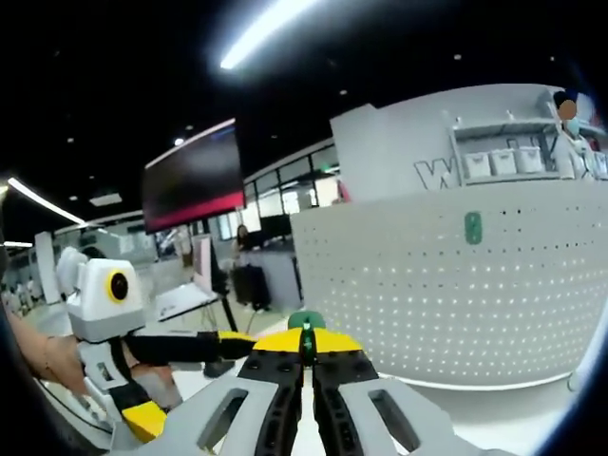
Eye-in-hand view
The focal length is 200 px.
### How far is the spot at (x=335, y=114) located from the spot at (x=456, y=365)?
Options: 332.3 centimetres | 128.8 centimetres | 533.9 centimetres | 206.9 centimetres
332.3 centimetres

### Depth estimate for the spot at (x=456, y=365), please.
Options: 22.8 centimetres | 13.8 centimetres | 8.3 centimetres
22.8 centimetres

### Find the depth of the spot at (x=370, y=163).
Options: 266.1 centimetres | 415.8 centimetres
266.1 centimetres

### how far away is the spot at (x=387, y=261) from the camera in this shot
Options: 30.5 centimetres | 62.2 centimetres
30.5 centimetres

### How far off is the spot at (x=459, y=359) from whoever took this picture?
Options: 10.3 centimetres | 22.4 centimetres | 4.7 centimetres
22.4 centimetres

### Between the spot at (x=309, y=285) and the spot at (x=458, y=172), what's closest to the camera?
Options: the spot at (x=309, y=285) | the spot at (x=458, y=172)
the spot at (x=309, y=285)

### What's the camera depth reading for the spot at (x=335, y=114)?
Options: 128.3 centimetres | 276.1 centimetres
276.1 centimetres

